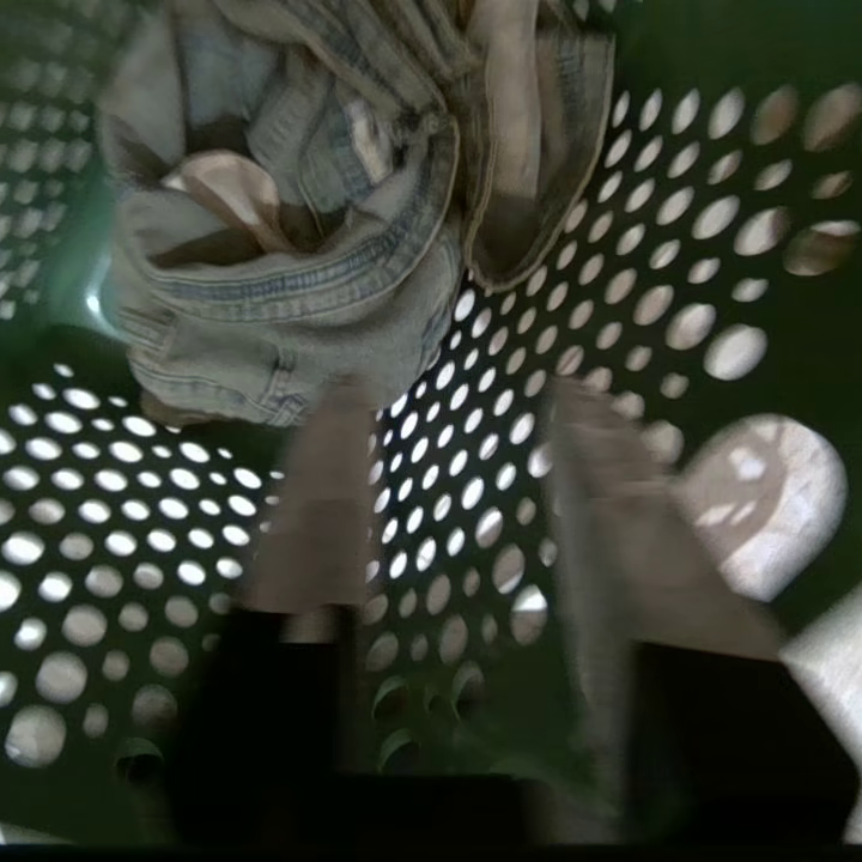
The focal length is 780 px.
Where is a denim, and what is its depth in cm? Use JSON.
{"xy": [311, 85], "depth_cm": 39.9}
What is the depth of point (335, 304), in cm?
40.7
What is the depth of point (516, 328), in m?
0.38
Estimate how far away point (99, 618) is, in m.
0.35
